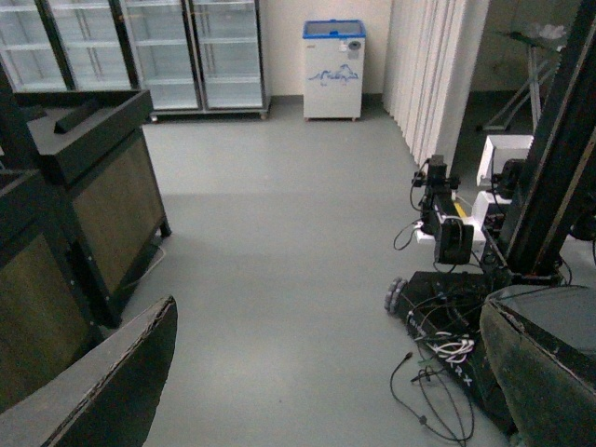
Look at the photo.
Q: Range to pixel column 578, row 402? Give it in cm. Reply in plain English.
A: Pixel column 578, row 402 is at a depth of 7.0 cm.
Q: Find out if pixel column 516, row 327 is farther than 20 cm from the camera
Reply YES or NO.
A: NO.
Q: 4 cm: is pixel column 514, row 396 farther than that from the camera? Reply YES or NO.
A: YES.
Q: How much is the distance from pixel column 122, row 342 to pixel column 541, row 353? Give it in cm. Reply in plain English.
A: A straight line from pixel column 122, row 342 to pixel column 541, row 353 would be 8.9 cm long.
Q: What distance is pixel column 141, row 357 from the camera at? Give it in cm. Reply in plain English.
A: Pixel column 141, row 357 lies at roughly 8.0 cm from the camera.
Q: how far apart pixel column 516, row 327 and pixel column 533, row 398
Give it in cm. Reply in plain English.
A: Straight-line distance, pixel column 516, row 327 to pixel column 533, row 398: 1.5 cm.
Q: Distance of pixel column 541, row 353 from the lens? Give it in cm. Reply in plain English.
A: As far as I can tell, pixel column 541, row 353 is 7.8 cm from the camera.
